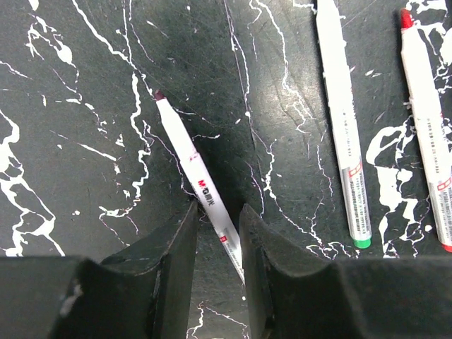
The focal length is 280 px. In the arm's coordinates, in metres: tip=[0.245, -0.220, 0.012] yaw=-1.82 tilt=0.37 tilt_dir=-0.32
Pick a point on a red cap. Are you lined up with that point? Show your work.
Red cap: pixel (407, 20)
Going straight down, the gripper lands at: (217, 206)
Offset right in the image: about 0.072 m
Offset up in the image: about 0.087 m
Image right, in the arm's axes = (cos(yaw), sin(yaw)) = (cos(-1.82), sin(-1.82)) = (-0.247, -0.969)
Image up, in the arm's axes = (-sin(yaw), cos(yaw)) = (0.969, -0.247)
Move = offset right * image right + offset up * image up = 0.072 * (-0.247, -0.969) + 0.087 * (0.969, -0.247) = (0.067, -0.091) m
New position = tip + move = (0.245, -0.220) + (0.067, -0.091) = (0.312, -0.311) m
Distance to move = sqrt(0.067^2 + (-0.091)^2) = 0.113 m
Lined up (within 0.02 m)? 0.113 >= 0.02, so no
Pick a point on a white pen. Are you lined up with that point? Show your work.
White pen: pixel (336, 70)
Going straight down, the gripper lands at: (217, 206)
Offset right in the image: about 0.048 m
Offset up in the image: about 0.070 m
Image right, in the arm's axes = (cos(yaw), sin(yaw)) = (cos(-1.82), sin(-1.82)) = (-0.247, -0.969)
Image up, in the arm's axes = (-sin(yaw), cos(yaw)) = (0.969, -0.247)
Move = offset right * image right + offset up * image up = 0.048 * (-0.247, -0.969) + 0.070 * (0.969, -0.247) = (0.056, -0.064) m
New position = tip + move = (0.245, -0.220) + (0.056, -0.064) = (0.301, -0.284) m
Distance to move = sqrt(0.056^2 + (-0.064)^2) = 0.085 m
Lined up (within 0.02 m)? 0.085 >= 0.02, so no
